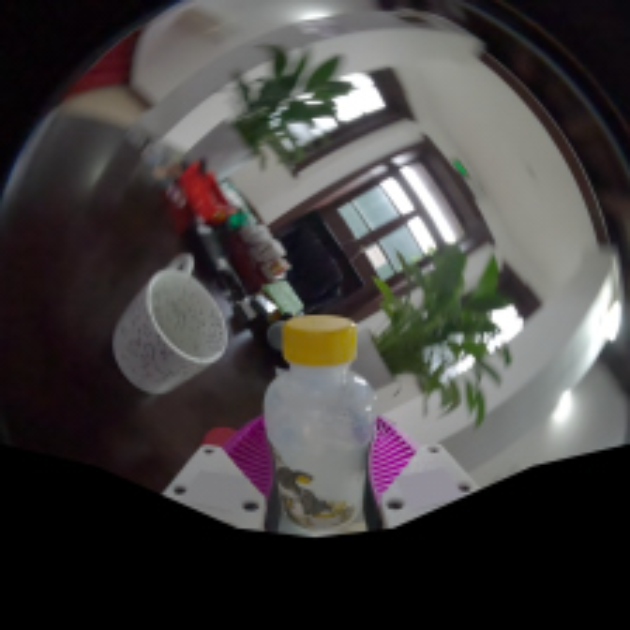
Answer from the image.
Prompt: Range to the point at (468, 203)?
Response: Its depth is about 2.673 metres.

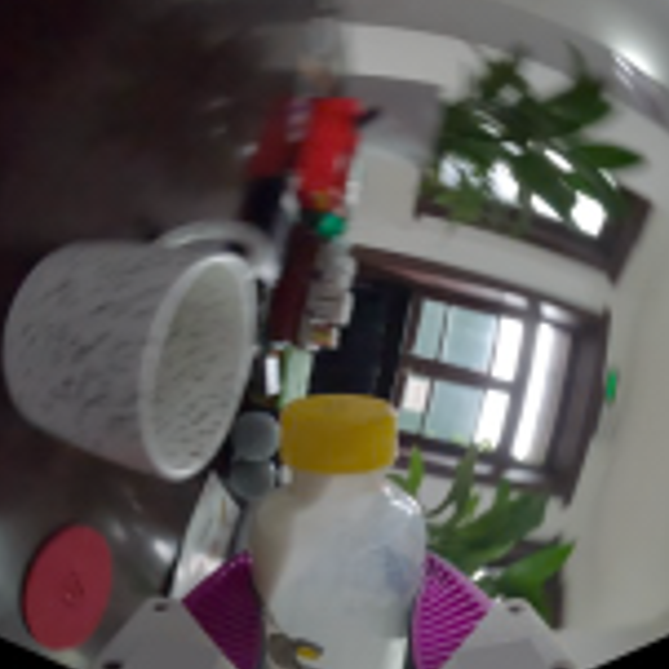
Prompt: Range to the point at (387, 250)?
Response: Its depth is about 3.299 metres.

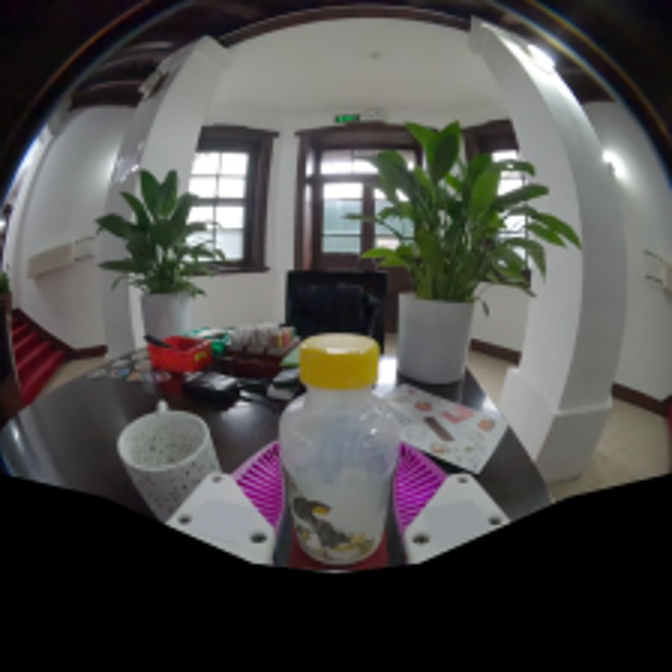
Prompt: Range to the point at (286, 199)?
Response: Its depth is about 3.065 metres.

